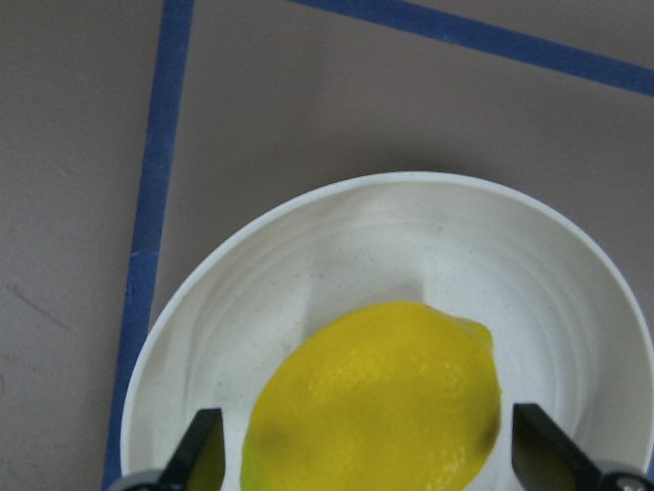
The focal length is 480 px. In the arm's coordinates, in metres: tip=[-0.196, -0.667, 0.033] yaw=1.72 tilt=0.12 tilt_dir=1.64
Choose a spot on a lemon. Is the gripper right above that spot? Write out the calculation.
Lemon: at (384, 403)
Spot straight below the gripper: (364, 416)
Gap right in the picture ≈ 0.005 m
Gap up in the picture ≈ 0.007 m
Picture right, in the arm's axes = (cos(yaw), sin(yaw)) = (cos(1.72), sin(1.72)) = (-0.149, 0.989)
Picture up, in the arm's axes = (-sin(yaw), cos(yaw)) = (-0.989, -0.149)
Move = gap right × picture right + gap up × picture up = 0.005 × (-0.149, 0.989) + 0.007 × (-0.989, -0.149) = (-0.008, 0.004) m
New position = tip + move = (-0.196, -0.667) + (-0.008, 0.004) = (-0.204, -0.663) m
Length of the move = √((-0.008)² + 0.004²) = 0.009 m
Lined up (within 0.02 m)? 0.009 < 0.02, so yes
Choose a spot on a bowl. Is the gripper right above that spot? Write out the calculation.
Bowl: at (471, 248)
Spot straight below the gripper: (364, 416)
Gap right in the picture ≈ 0.046 m
Gap up in the picture ≈ 0.054 m
Picture right, in the arm's axes = (cos(yaw), sin(yaw)) = (cos(1.72), sin(1.72)) = (-0.149, 0.989)
Picture up, in the arm's axes = (-sin(yaw), cos(yaw)) = (-0.989, -0.149)
Move = gap right × picture right + gap up × picture up = 0.046 × (-0.149, 0.989) + 0.054 × (-0.989, -0.149) = (-0.060, 0.037) m
New position = tip + move = (-0.196, -0.667) + (-0.060, 0.037) = (-0.256, -0.630) m
Length of the move = √((-0.060)² + 0.037²) = 0.070 m
Lined up (within 0.02 m)? 0.070 ≥ 0.02, so no
